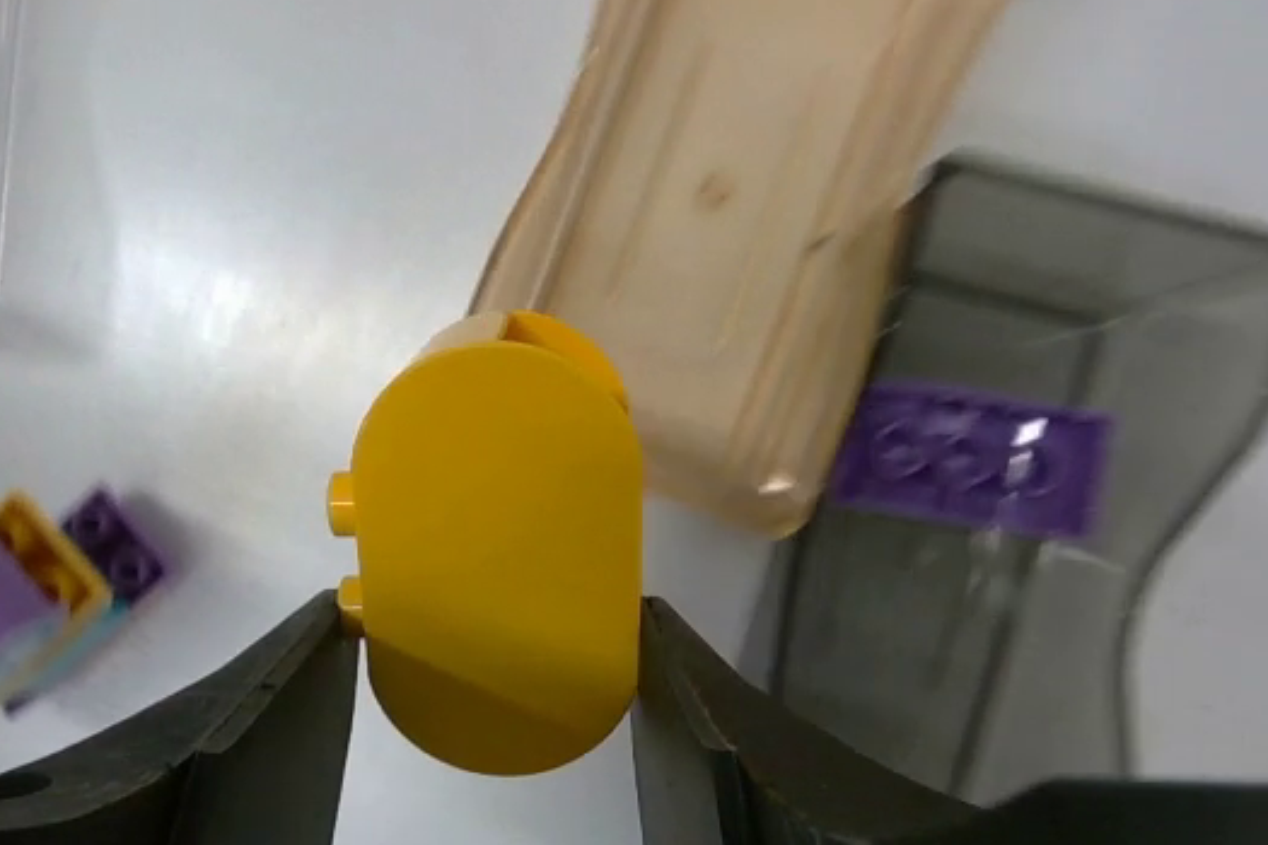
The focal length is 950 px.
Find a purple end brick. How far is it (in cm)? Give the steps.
Location: (97, 525)
Edge pixels: (80, 503), (149, 593)
Span in pixels = √((149 - 80)² + (593 - 503)²) = 113 px
Real span ≈ 3.0 cm
Distance = focal length · real span / span in pixels = 950 · 3.0 / 113 = 25.2 cm
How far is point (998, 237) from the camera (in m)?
0.218
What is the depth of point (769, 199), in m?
0.252
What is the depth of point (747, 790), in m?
0.075
